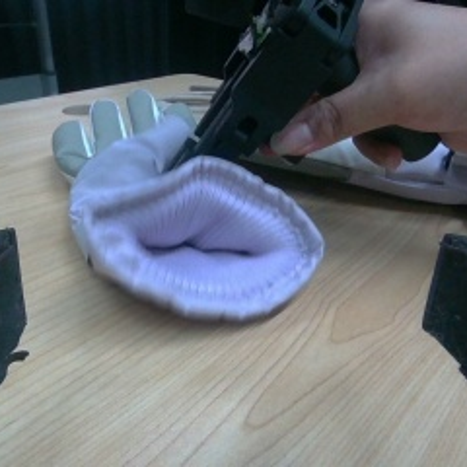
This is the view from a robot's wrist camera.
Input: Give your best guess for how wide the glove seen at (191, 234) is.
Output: I'd estimate 7.2 centimetres.
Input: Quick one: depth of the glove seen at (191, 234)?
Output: Approximately 20.8 centimetres.
